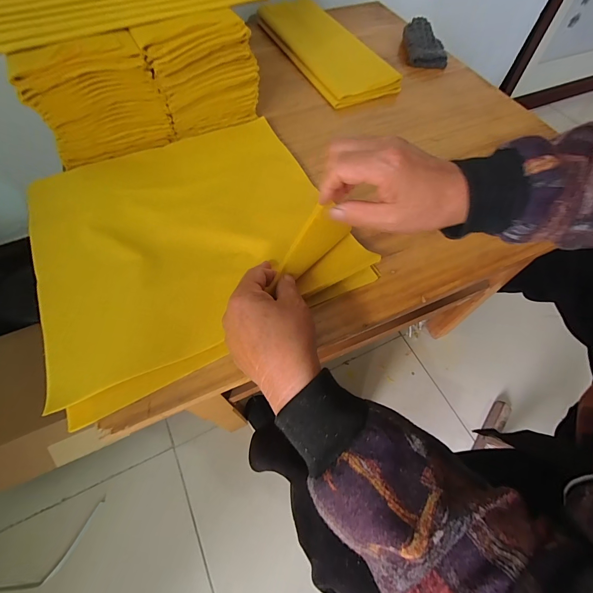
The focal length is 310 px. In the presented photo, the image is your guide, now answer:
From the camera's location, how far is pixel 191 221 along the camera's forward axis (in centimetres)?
34.8

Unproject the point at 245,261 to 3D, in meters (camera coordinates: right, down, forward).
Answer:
(-0.054, -0.038, 0.330)

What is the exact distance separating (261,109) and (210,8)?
13.0 cm

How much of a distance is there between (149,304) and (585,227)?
0.390 m

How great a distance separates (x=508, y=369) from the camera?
74.7cm

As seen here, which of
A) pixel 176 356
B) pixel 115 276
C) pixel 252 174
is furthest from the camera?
pixel 252 174

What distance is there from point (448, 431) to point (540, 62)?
4.415 feet

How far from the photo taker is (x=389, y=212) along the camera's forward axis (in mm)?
250

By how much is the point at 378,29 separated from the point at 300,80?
24.8 centimetres

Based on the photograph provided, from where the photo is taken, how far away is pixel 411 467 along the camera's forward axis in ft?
0.649

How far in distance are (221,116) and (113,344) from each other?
33.5 centimetres

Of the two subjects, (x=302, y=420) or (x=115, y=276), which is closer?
(x=302, y=420)

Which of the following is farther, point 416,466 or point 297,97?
point 297,97

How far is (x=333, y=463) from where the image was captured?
191 millimetres

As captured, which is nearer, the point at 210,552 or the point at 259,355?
the point at 259,355

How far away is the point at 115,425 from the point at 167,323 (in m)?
0.094

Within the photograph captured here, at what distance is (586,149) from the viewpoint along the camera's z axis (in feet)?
0.752

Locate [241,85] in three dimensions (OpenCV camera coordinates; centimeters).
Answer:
(-7.2, -27.7, 40.6)

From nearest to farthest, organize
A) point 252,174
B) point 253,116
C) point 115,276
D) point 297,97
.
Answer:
point 115,276 → point 252,174 → point 253,116 → point 297,97

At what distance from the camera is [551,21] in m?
1.027

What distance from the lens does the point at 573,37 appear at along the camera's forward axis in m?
1.097

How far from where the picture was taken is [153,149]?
0.411 metres

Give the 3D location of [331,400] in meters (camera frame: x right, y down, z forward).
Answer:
(0.023, 0.069, 0.205)
